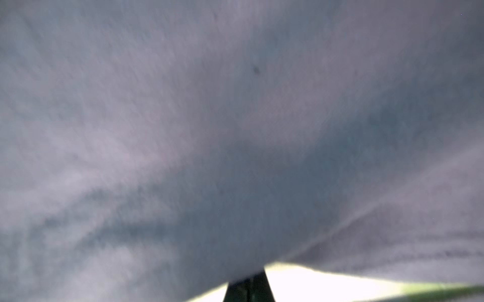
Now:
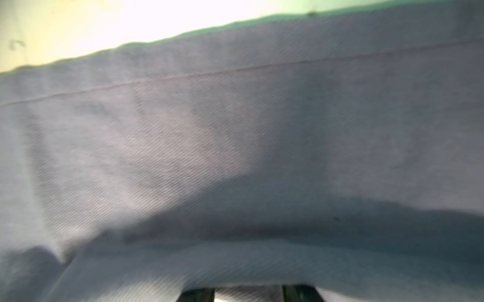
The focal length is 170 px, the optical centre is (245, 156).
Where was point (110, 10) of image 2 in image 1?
out of view
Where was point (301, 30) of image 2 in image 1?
out of view
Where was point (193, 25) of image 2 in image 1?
out of view
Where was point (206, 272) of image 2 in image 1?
moved
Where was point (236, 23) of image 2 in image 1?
out of view
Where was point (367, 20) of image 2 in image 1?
out of view
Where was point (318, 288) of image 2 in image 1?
moved
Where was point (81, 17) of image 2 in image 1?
out of view
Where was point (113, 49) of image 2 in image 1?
out of view
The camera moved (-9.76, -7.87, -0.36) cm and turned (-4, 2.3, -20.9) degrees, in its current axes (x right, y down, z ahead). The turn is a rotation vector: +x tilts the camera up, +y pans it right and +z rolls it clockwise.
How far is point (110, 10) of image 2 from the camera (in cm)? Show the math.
In image 1: out of view, so can't triangulate
Depth by eye ≈ 7.9 cm
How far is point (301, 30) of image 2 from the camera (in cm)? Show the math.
In image 1: out of view, so can't triangulate
Depth by eye ≈ 7.3 cm
